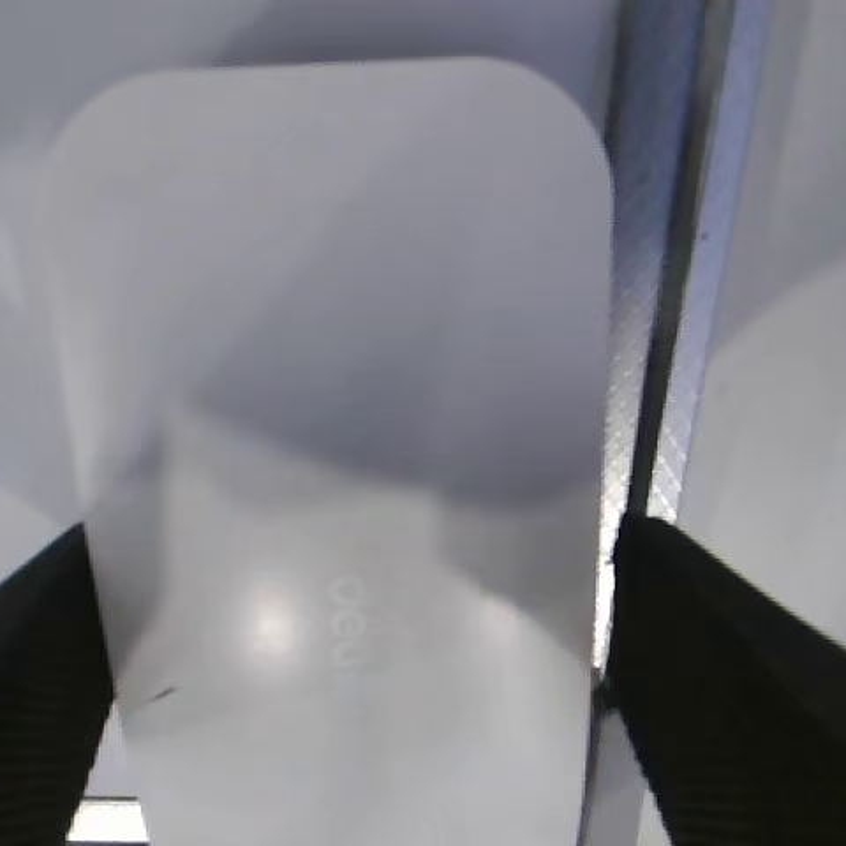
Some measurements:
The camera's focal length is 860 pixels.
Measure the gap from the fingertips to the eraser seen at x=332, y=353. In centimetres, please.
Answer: 3.7 cm
